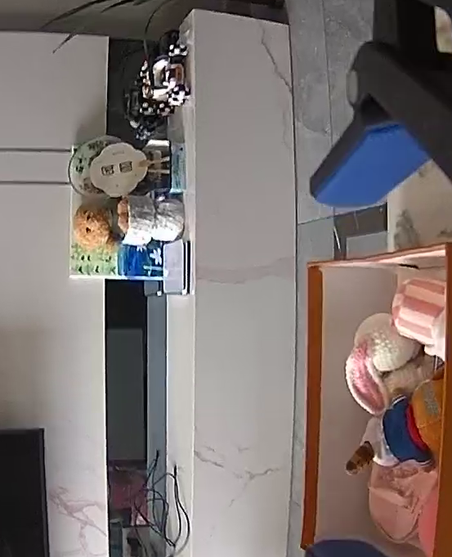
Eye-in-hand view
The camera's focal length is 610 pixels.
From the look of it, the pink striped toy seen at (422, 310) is 0.48 meters from the camera.
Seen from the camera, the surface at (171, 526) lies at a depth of 1.77 meters.
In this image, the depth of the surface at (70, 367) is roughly 1.76 meters.
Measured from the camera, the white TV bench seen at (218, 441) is 1.64 meters away.
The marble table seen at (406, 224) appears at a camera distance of 0.64 meters.
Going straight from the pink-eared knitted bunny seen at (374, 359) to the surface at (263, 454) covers 1.23 meters.
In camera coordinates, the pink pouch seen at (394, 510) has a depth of 0.57 meters.
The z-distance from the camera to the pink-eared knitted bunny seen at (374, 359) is 0.53 meters.
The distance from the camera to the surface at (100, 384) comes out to 1.79 meters.
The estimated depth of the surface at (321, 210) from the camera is 1.62 meters.
